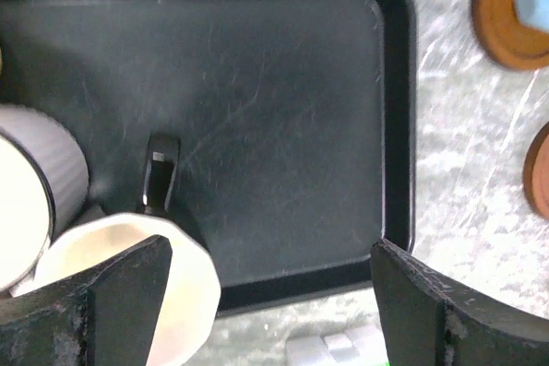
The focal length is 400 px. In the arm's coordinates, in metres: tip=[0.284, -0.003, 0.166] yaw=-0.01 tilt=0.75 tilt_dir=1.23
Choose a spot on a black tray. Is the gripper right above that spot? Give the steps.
Black tray: pixel (255, 64)
Going straight down, the gripper lands at: (216, 182)
Gap right in the picture ≈ 0.028 m
Gap up in the picture ≈ 0.084 m
Picture right, in the arm's axes = (cos(yaw), sin(yaw)) = (cos(-0.01), sin(-0.01)) = (1.000, -0.010)
Picture up, in the arm's axes = (-sin(yaw), cos(yaw)) = (0.010, 1.000)
Move = gap right · picture right + gap up · picture up = 0.028 · (1.000, -0.010) + 0.084 · (0.010, 1.000) = (0.029, 0.084) m
Target = tip + move = (0.284, -0.003) + (0.029, 0.084) = (0.313, 0.081) m
Distance to move = √(0.029² + 0.084²) = 0.089 m
Lined up (within 0.02 m)? 0.089 ≥ 0.02, so no
